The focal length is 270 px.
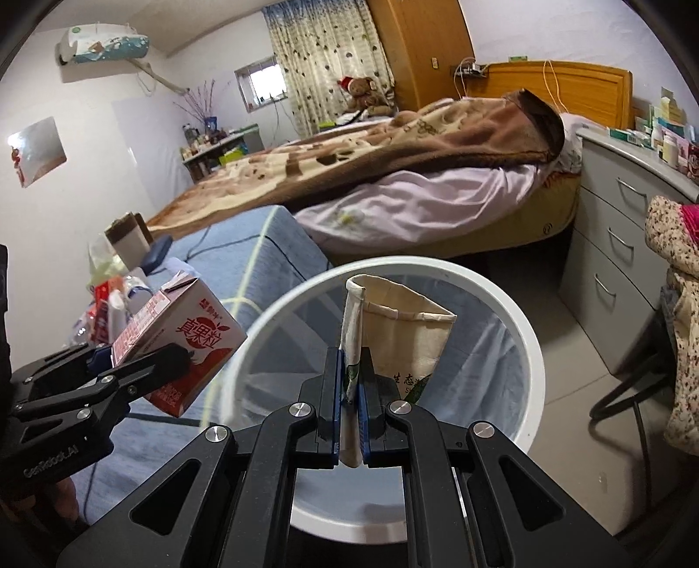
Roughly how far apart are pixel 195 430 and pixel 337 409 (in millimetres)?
166

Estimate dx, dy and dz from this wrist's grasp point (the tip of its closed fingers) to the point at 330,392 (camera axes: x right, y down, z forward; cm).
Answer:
(-0.5, -0.1, -4.2)

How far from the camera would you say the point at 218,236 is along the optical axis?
47.4 centimetres

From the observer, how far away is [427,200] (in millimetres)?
547

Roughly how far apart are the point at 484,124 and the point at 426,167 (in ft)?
1.00

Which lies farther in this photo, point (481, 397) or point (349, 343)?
point (481, 397)

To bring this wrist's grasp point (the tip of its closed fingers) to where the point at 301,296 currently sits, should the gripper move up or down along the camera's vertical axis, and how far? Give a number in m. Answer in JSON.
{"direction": "up", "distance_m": 0.030}

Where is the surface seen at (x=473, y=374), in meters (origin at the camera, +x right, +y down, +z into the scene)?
(0.127, 0.083, 0.231)

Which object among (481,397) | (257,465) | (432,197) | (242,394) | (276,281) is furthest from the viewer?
(432,197)

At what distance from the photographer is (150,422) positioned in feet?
0.60

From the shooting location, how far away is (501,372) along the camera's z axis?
189 millimetres

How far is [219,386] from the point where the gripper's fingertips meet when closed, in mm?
139

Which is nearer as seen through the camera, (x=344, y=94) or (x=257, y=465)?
(x=257, y=465)

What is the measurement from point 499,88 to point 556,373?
5.207ft

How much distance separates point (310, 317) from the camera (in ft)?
0.90

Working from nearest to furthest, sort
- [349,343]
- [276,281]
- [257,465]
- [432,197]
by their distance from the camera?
[257,465], [349,343], [276,281], [432,197]

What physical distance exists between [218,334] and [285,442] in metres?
0.09

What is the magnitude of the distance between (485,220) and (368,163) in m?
0.30

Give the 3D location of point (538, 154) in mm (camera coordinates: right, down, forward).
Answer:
(505, -350, 491)

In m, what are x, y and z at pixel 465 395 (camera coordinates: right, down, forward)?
(0.126, 0.109, 0.241)

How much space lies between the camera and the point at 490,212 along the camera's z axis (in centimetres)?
52.6

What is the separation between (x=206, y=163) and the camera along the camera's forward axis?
225.0cm

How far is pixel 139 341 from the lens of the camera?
10.3 centimetres

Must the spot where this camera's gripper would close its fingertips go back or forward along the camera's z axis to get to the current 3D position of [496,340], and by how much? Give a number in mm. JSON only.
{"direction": "forward", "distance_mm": 67}

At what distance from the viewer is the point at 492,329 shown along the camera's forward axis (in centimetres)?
20.0

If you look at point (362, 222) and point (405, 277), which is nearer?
point (405, 277)

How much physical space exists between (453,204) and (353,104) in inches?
89.53
